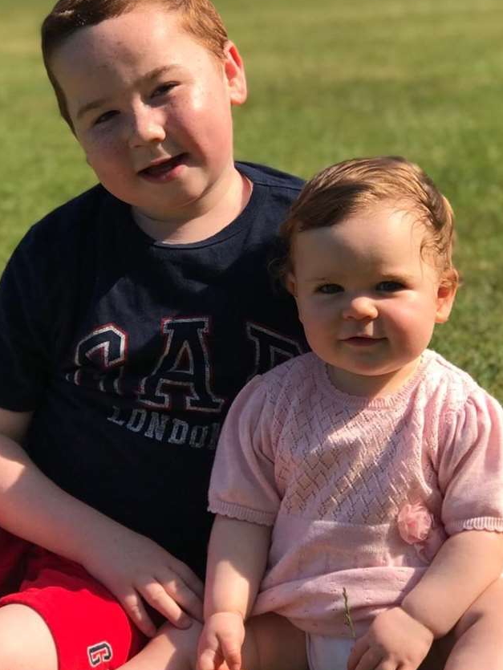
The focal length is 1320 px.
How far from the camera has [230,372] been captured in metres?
2.45

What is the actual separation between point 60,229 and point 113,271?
0.15 meters

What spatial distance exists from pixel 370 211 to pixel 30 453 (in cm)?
84

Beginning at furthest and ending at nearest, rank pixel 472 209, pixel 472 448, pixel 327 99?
1. pixel 327 99
2. pixel 472 209
3. pixel 472 448

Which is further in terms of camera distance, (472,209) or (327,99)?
(327,99)

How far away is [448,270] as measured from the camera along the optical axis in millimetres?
2285

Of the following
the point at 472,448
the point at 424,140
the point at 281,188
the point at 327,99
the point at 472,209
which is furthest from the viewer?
the point at 327,99

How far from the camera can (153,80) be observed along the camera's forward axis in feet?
7.62

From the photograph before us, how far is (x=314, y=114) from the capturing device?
9.34m

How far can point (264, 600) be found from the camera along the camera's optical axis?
2249 millimetres

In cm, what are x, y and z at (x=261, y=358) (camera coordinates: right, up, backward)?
(2, -4, -247)

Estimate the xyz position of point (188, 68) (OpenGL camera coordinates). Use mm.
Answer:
(-111, 474, -2346)

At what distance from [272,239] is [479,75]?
8709mm

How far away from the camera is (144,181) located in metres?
2.35

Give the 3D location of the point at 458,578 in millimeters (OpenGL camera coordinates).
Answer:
(331, -389, -2114)

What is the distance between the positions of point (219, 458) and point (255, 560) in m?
0.19

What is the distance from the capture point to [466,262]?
196 inches

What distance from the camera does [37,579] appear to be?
93.3 inches

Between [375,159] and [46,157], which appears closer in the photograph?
[375,159]

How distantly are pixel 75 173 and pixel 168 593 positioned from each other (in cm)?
545

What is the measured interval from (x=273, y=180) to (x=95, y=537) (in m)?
0.77

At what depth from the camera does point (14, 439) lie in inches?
99.7
